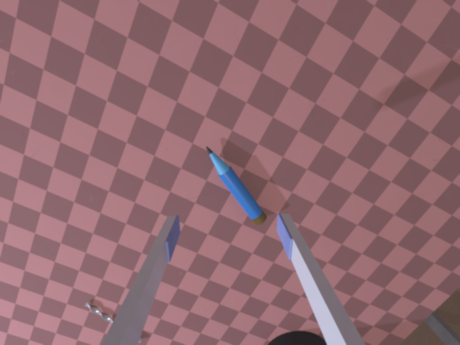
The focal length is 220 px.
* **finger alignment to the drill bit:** Left by 15 cm and down by 17 cm.
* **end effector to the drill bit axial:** 8 cm.
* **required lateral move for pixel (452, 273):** Right.
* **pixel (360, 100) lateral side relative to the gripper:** Right.
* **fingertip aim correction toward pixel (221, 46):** Left by 0 cm and up by 12 cm.
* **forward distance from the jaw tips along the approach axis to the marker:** 6 cm.
